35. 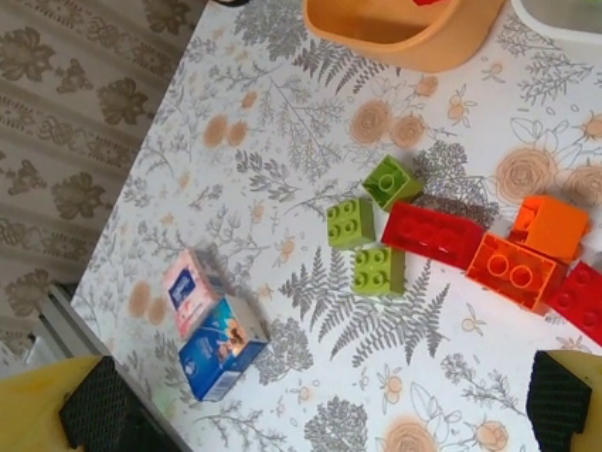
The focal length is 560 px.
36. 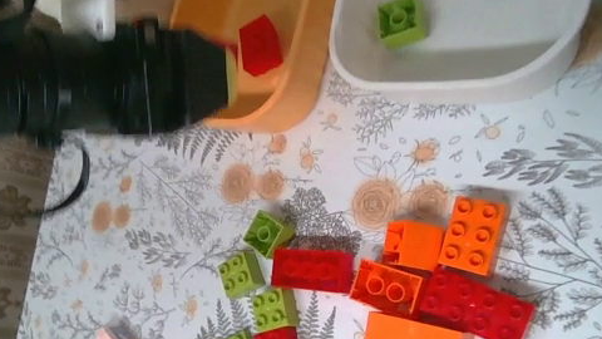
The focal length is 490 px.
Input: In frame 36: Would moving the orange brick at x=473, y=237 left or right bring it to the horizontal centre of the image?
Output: left
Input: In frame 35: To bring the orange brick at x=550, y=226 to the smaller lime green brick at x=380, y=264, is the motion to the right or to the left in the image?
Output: left
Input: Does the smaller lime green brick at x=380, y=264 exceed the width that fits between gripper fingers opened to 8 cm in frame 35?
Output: No
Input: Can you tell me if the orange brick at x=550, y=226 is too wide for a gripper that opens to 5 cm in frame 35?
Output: No
